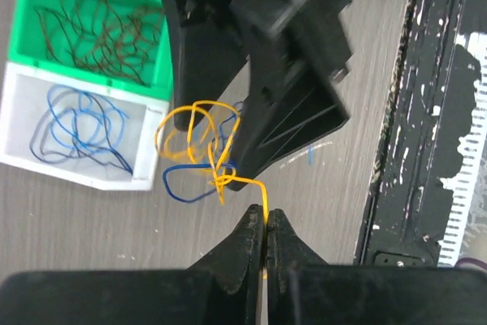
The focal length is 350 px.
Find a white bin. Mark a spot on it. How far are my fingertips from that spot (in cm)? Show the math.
Where the fingertips would meet: at (263, 211), depth ≈ 14.9 cm
White bin: at (28, 81), depth ≈ 42.3 cm
Forward = object depth − fingertip depth = 42.3 − 14.9 = 27.4 cm
Right of the fingertips ≈ -28.9 cm
Down from the fingertips ≈ -12.4 cm
Distance = √(forward² + right² + down²) = √(27.4² + (-28.9)² + (-12.4)²) = 41.7 cm
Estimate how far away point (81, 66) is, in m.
0.473
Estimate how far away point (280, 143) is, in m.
0.198
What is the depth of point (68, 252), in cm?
51.9
